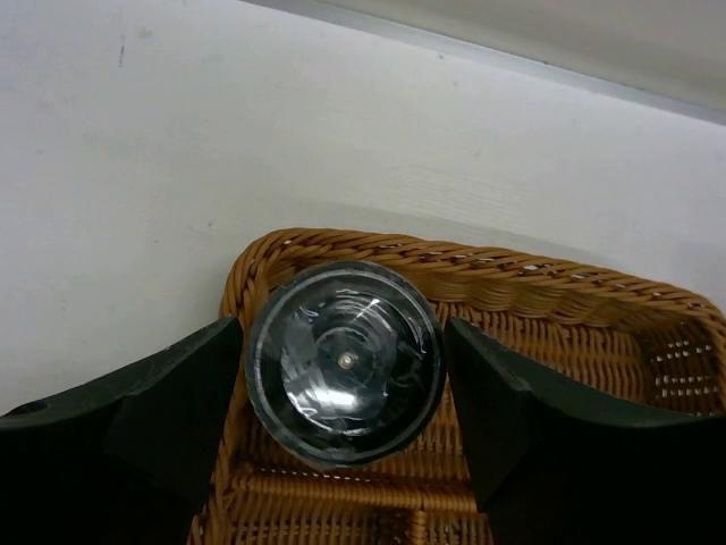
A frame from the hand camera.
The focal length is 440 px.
Point (594, 262) sits 32.1cm from the camera.
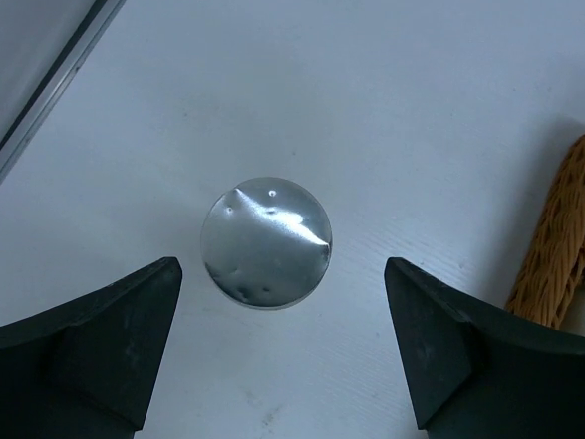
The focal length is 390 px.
Point (65, 219) sits 31.5cm from the camera.
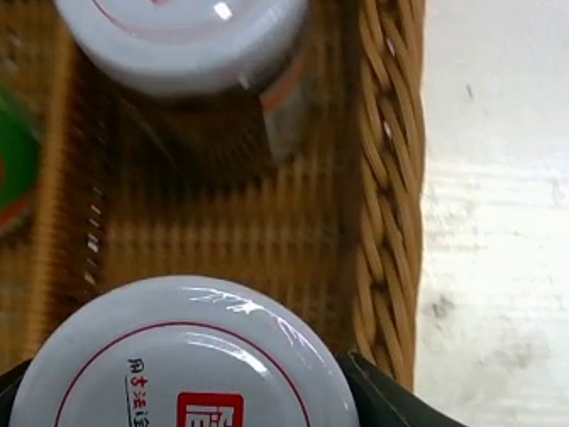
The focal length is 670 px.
Point (549, 280) sits 24.0cm from the camera.
